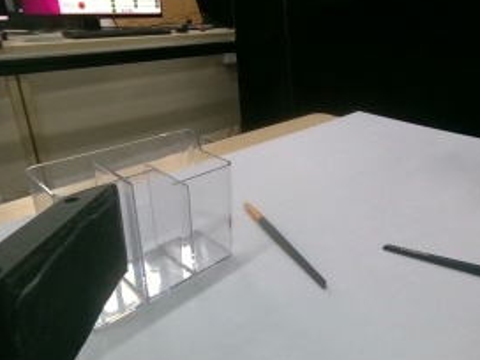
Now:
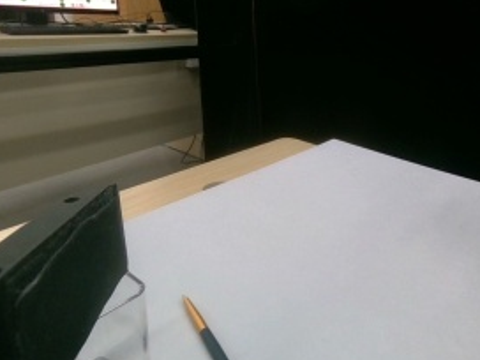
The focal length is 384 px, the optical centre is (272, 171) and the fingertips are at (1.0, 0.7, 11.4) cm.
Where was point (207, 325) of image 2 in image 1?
[263, 216]
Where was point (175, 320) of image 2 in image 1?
[241, 216]
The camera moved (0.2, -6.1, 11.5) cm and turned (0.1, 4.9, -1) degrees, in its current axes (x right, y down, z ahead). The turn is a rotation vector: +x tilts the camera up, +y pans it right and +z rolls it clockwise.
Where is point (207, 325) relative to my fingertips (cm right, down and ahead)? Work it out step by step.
In image 1: (263, 216)
Lens distortion: small
Corrected for the turn = (263, 216) rotated by (-0.1, -4.9, 1) degrees = (229, 216)
Shift in y = 216 - 325 = -109 px
Pixels from centre = 216 - 171 = 45 px
Depth = (focal length * move down - pixels from centre * move ahead) / shift = (384 * (-6.1) - 45 * 11.5) / (-109) = (-2342.4 - 517.5) / (-109) = -2859.9 / (-109) = 26.2 cm
Right of the camera = (x - centre x) * depth / focal length = (207 - 272) * 26.2 / 384 = -4.4 cm
Down from the camera = (y - centre y) * depth / focal length = (325 - 171) * 26.2 / 384 = 10.5 cm
From the fingertips = (right, down, depth) - fingertips = (-4.4, 10.5, 26.2) - (1.0, 0.7, 11.4) = (-5.4, 9.8, 14.8) cm
If I closed now, would that point be between the fingertips? no
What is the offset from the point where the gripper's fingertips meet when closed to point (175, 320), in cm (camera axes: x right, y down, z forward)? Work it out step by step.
In image 1: (241, 216)
Lens distortion: small
Corrected for the turn = (241, 216) rotated by (-0.1, -4.9, 1) degrees = (207, 216)
Shift in y = 216 - 320 = -104 px
Pixels from centre = 216 - 171 = 45 px
Depth = (focal length * move down - pixels from centre * move ahead) / shift = (384 * (-6.1) - 45 * 11.5) / (-104) = (-2342.4 - 517.5) / (-104) = -2859.9 / (-104) = 27.5 cm
Right of the camera = (x - centre x) * depth / focal length = (175 - 272) * 27.5 / 384 = -6.9 cm
Down from the camera = (y - centre y) * depth / focal length = (320 - 171) * 27.5 / 384 = 10.7 cm
From the fingertips = (right, down, depth) - fingertips = (-6.9, 10.7, 27.5) - (1.0, 0.7, 11.4) = (-7.9, 10.0, 16.1) cm
If I closed now, would that point be between the fingertips? no
